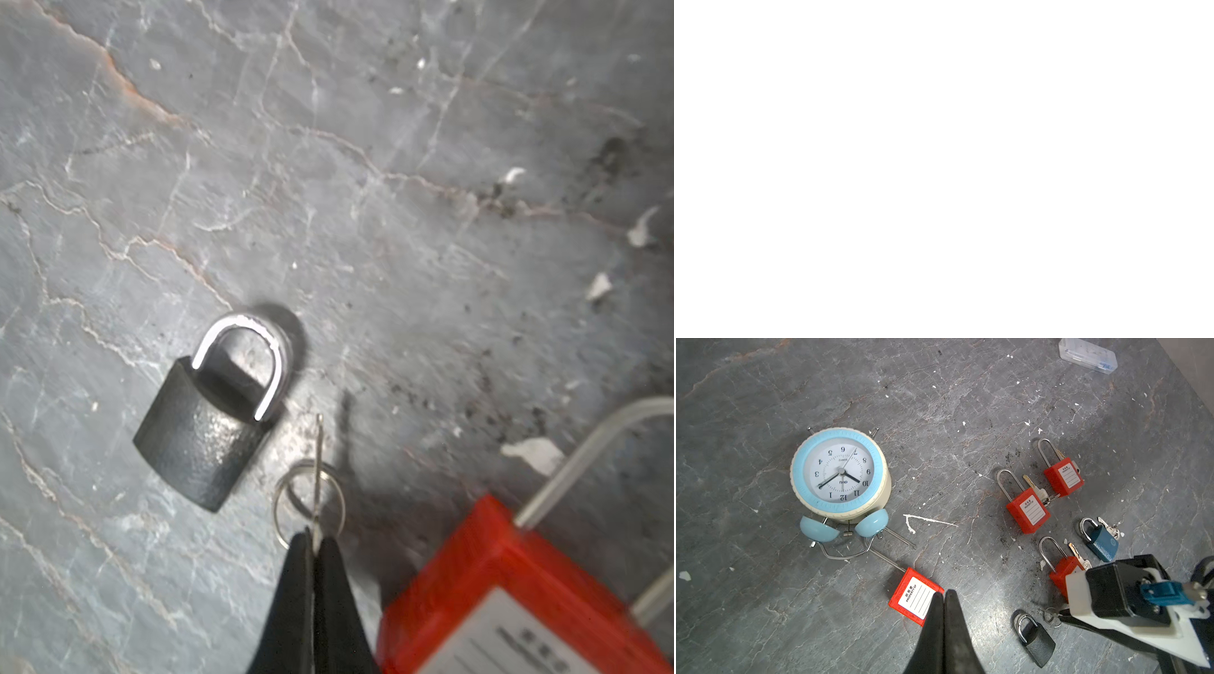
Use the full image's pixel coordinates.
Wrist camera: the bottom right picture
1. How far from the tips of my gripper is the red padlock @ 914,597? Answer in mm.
110
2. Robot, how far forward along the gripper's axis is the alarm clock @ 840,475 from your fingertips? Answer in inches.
4.2
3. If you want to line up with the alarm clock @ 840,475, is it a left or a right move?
left
